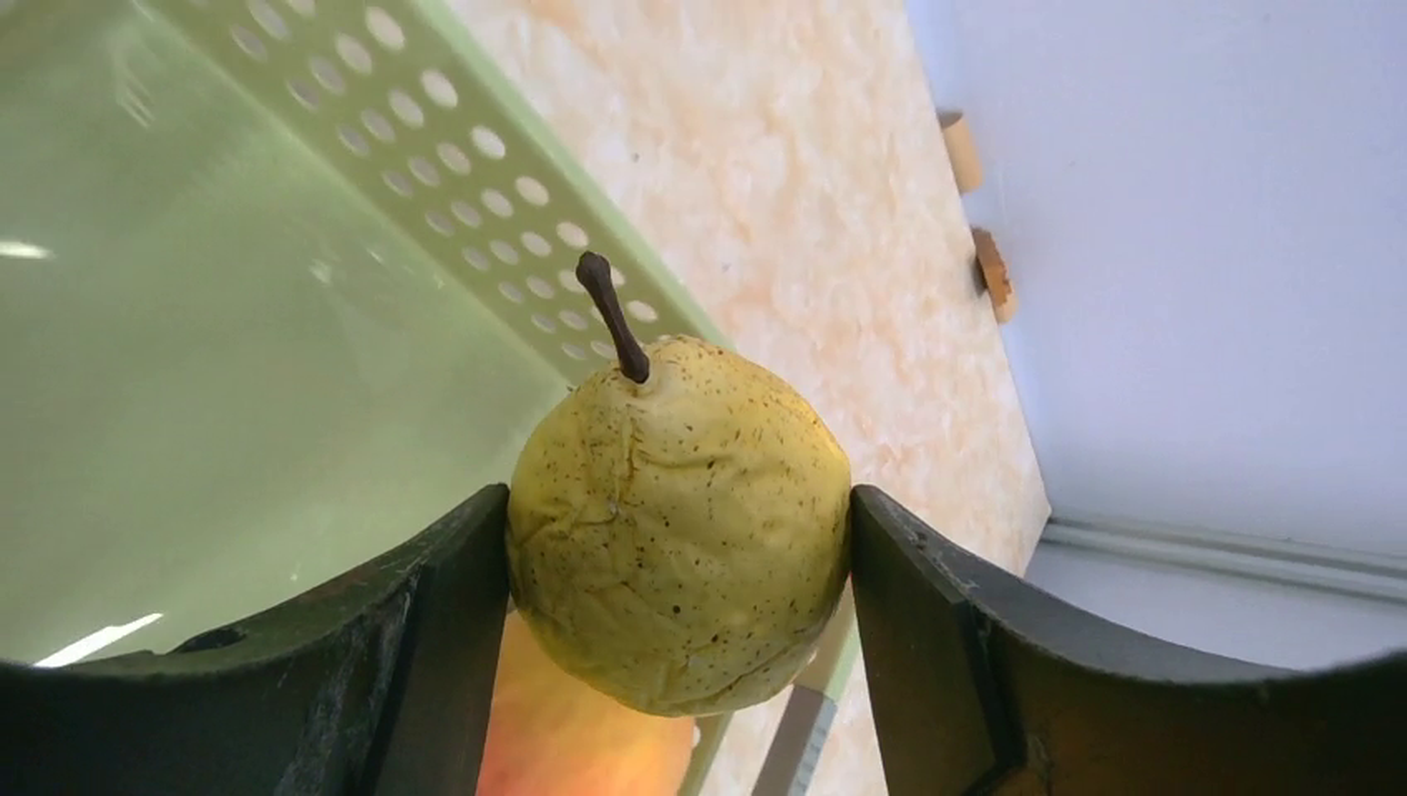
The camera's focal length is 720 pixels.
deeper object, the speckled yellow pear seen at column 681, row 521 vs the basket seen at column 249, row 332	basket
